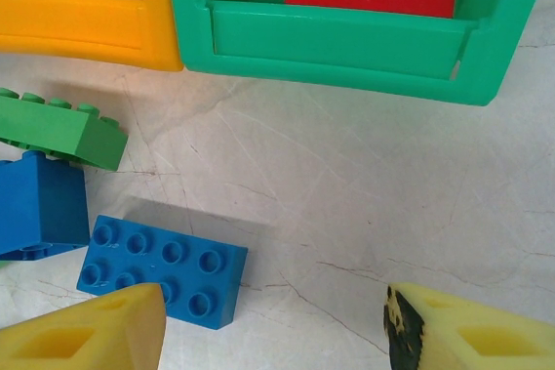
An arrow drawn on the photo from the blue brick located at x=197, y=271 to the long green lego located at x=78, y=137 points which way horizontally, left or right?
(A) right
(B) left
(B) left
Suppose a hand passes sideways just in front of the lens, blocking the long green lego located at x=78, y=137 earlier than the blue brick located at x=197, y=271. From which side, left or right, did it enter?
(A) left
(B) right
(A) left
